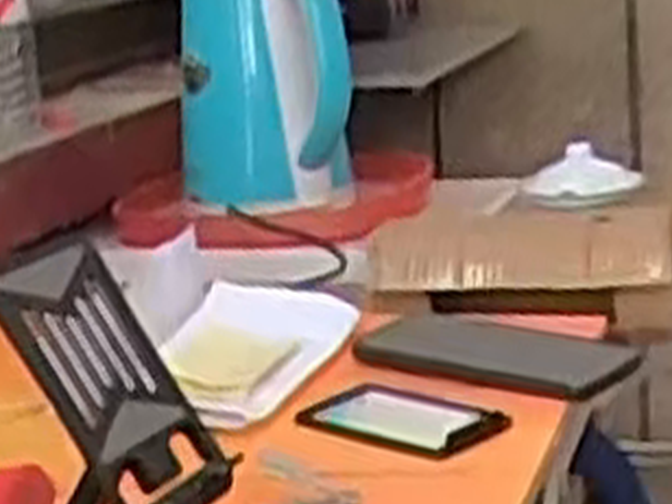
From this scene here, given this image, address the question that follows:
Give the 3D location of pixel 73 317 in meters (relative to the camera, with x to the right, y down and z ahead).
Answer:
(-0.101, 0.025, 0.649)

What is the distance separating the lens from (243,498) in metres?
0.833

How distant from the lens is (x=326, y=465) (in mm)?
869

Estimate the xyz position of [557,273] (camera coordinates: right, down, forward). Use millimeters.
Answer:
(153, 15, 1162)

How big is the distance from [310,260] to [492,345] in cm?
36.1

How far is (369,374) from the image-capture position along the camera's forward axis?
3.309 feet

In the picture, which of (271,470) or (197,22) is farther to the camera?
(197,22)

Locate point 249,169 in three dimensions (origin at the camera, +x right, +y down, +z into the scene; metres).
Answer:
(-0.082, -0.079, 1.602)

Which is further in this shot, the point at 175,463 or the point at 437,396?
the point at 437,396

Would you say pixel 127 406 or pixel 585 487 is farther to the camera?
pixel 585 487

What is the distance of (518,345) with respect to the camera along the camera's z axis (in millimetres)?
1024

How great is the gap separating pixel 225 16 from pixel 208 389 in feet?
2.129

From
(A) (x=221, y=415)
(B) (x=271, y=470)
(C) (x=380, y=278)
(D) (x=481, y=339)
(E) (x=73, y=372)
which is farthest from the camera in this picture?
(C) (x=380, y=278)

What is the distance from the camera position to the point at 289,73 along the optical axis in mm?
1501

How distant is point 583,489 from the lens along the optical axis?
58.92 inches

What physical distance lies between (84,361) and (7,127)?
95.6cm

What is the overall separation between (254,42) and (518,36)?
0.453 meters

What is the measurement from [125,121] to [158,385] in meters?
0.995

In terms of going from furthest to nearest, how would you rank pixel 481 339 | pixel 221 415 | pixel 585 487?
pixel 585 487
pixel 481 339
pixel 221 415

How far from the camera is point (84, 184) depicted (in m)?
1.625

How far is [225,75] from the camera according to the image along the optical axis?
155.6 cm

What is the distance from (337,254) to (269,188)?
0.251 metres

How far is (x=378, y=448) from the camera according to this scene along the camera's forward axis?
900 mm
